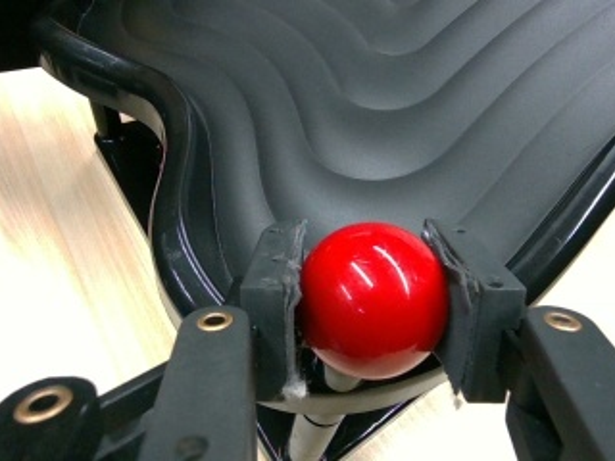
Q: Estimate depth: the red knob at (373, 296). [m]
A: It's 0.08 meters away.
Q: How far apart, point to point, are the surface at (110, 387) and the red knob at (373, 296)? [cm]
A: That's roughly 17 centimeters.
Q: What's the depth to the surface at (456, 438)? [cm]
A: I'd estimate 20 centimeters.
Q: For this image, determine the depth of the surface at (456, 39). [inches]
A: The depth is 7 inches.
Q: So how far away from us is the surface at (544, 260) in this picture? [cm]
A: Roughly 10 centimeters from the viewpoint.
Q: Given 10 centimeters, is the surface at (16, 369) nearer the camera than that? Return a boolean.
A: false
